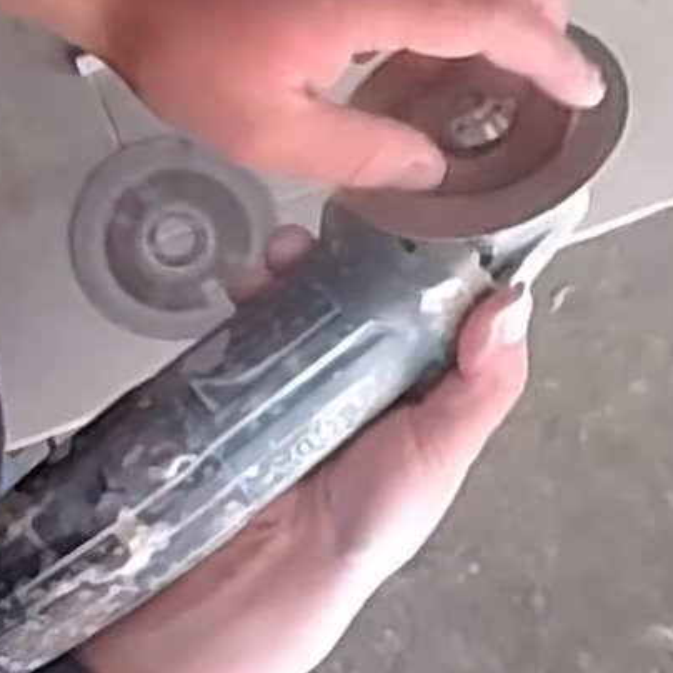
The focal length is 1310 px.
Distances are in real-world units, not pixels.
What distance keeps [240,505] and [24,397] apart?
20.2 cm

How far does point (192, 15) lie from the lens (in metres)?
0.380

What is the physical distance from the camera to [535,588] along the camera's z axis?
1.568m

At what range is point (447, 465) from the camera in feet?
1.460

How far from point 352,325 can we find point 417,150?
0.208ft

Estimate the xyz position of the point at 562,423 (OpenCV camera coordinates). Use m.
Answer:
(0.271, 0.104, 1.606)

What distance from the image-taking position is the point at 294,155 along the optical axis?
40.0 cm

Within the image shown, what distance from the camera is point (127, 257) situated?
616 millimetres

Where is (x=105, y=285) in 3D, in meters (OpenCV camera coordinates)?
(-0.109, -0.024, 0.616)

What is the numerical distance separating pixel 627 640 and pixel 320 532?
119.0cm

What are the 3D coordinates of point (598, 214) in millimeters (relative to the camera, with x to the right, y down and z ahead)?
(130, -61, 658)

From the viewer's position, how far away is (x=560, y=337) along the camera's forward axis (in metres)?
1.563

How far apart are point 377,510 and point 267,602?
0.050 m

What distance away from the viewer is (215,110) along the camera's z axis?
0.391m

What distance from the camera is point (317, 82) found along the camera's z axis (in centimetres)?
39.3

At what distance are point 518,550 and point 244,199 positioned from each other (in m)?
1.062

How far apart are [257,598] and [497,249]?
0.145 metres

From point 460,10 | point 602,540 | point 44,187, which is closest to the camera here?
point 460,10

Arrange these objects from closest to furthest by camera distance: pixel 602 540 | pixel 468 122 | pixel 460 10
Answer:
1. pixel 460 10
2. pixel 468 122
3. pixel 602 540

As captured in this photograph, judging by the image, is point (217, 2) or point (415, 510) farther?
point (415, 510)

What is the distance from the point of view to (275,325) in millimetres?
438

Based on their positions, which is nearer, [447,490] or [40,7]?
[40,7]

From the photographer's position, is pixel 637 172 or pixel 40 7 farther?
pixel 637 172
